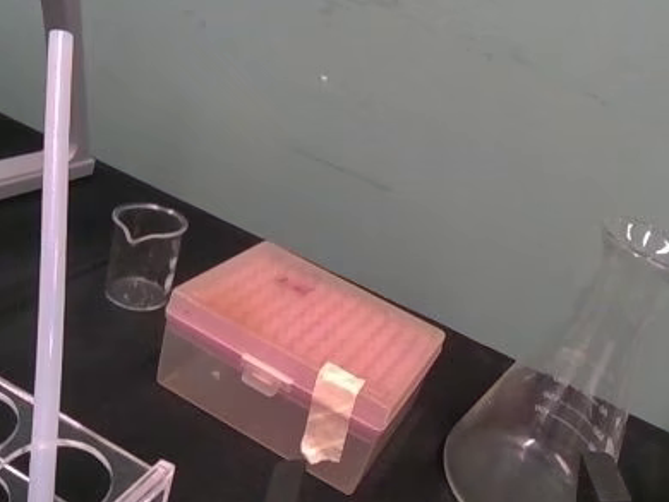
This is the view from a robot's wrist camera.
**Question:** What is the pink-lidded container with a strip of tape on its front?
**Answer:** A pipette tip box

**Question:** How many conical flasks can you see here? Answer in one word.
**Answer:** One

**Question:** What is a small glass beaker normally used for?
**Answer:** It is used for holding, mixing and pouring liquids.

**Question:** Work out which of the spot near (52, 297) and point (644, 31) is closer to the camera.
**Answer:** The spot near (52, 297).

**Question:** Check: point (66, 401) nearer than 8 in to camera?
**Answer:** No.

**Question:** Measured from the camera, is point (16, 292) farther than point (326, 434)?
**Answer:** Yes.

